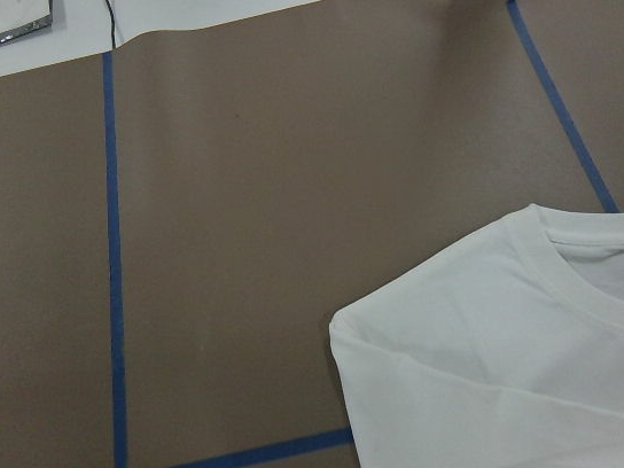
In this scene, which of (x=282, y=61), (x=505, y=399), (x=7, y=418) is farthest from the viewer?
(x=282, y=61)

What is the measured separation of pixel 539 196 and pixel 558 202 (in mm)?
14

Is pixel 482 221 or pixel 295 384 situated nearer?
pixel 295 384

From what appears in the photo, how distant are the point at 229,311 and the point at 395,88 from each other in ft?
0.806

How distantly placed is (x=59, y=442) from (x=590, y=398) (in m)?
0.375

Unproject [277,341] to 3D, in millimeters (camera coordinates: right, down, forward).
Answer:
(-26, 80, 402)

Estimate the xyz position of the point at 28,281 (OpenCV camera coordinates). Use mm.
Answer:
(-236, 40, 446)

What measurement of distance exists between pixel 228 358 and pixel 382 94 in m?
0.265

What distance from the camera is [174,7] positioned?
2.296ft

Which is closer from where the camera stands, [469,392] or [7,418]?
[469,392]

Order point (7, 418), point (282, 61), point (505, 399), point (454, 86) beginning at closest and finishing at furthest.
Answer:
point (505, 399), point (7, 418), point (454, 86), point (282, 61)

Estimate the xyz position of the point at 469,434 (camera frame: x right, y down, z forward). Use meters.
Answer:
(0.106, 0.135, 0.361)

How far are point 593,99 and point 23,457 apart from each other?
533 mm

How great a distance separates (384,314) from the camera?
0.400 meters

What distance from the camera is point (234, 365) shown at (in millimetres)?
399

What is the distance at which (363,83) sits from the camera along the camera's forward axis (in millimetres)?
488

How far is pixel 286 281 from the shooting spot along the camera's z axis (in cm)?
42.0

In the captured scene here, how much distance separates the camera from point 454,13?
507 millimetres

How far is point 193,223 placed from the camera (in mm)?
451

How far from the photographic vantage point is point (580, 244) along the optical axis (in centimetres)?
40.4

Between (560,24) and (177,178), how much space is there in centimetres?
37.9

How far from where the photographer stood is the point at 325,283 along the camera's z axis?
1.364 feet

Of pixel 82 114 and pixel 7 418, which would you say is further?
pixel 82 114
